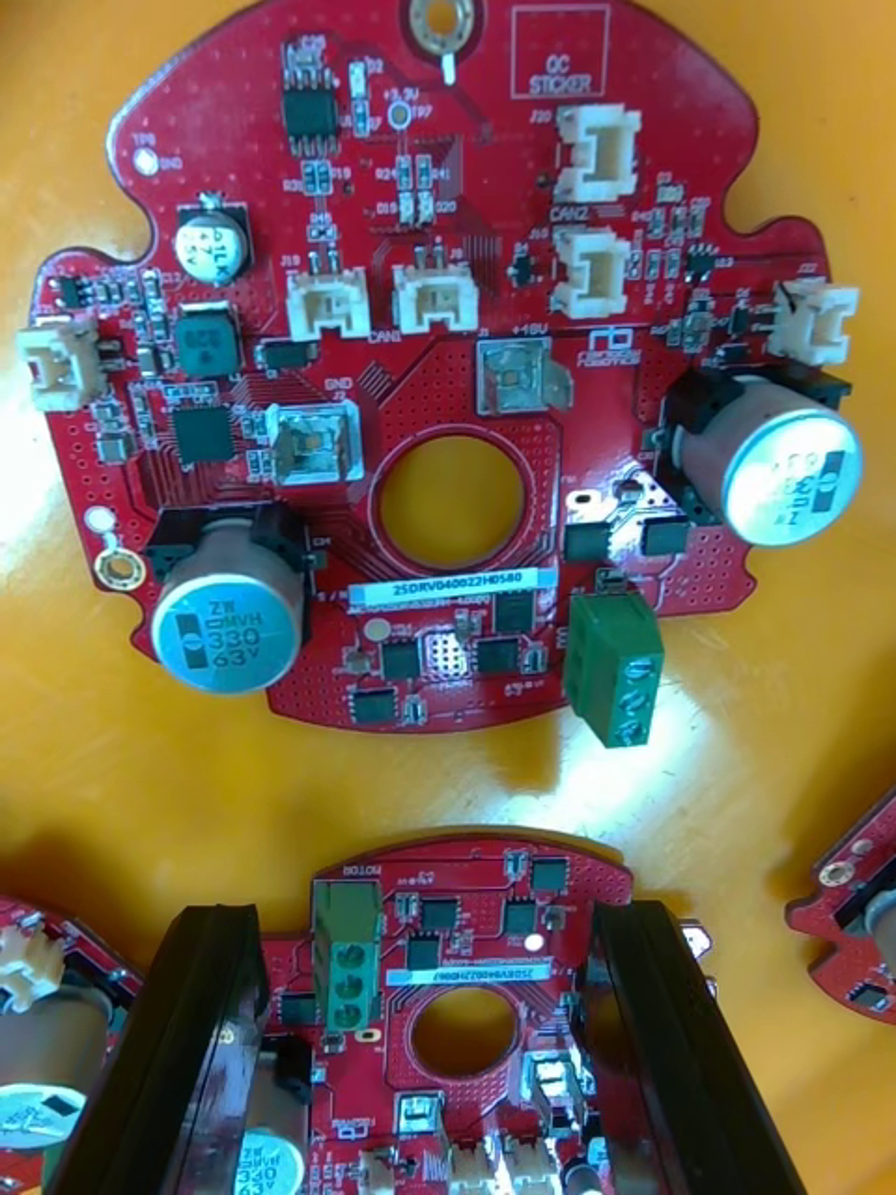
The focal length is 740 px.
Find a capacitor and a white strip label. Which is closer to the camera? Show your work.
Capacitor: at (770, 467), depth ≈ 7.6 cm
White strip label: at (420, 590), depth ≈ 9.8 cm
Comparison: 7.6 < 9.8
Closer to the camera: capacitor
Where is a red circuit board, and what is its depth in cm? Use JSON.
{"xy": [495, 152], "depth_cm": 7.3}
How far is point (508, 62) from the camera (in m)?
0.070
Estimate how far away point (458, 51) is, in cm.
6.9
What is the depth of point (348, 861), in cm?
11.7
